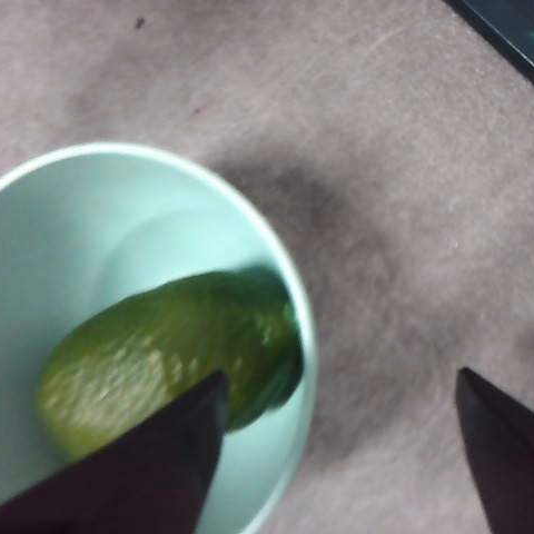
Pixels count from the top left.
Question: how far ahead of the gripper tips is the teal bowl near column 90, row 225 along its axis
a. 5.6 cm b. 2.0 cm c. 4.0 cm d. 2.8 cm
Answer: a

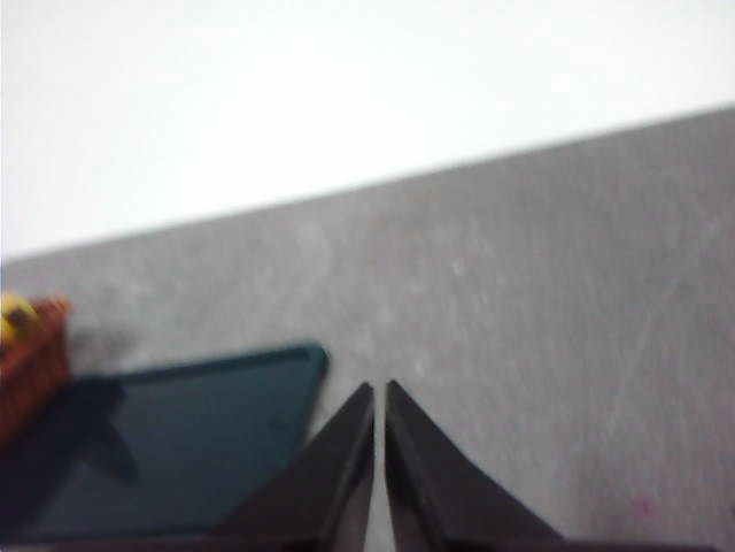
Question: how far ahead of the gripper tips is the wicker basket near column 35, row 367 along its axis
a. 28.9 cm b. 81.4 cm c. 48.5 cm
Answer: a

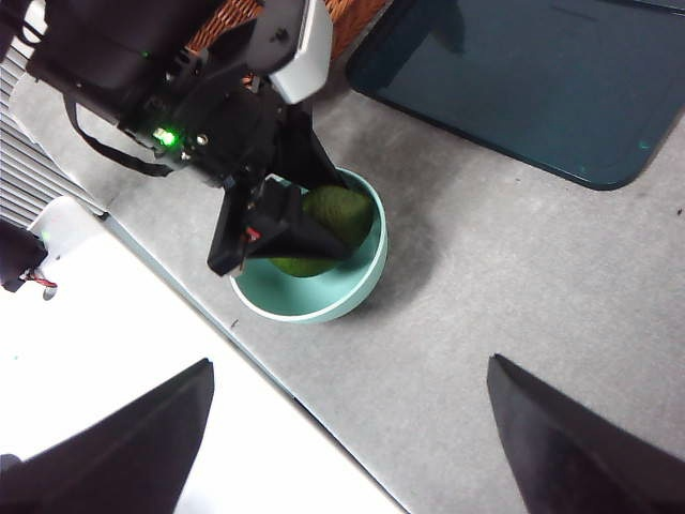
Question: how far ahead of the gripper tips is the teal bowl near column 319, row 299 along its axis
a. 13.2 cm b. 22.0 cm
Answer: b

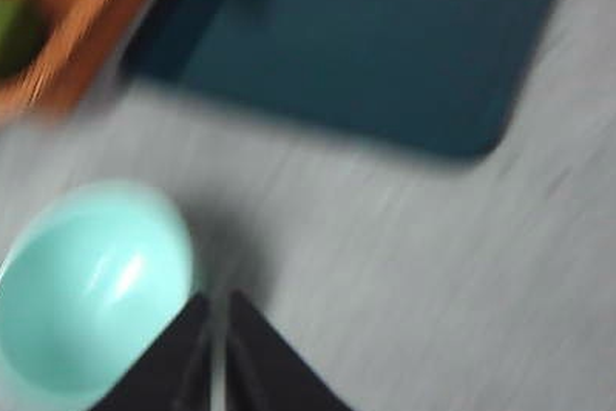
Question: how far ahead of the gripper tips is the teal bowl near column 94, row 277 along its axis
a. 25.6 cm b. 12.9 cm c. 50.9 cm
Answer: a

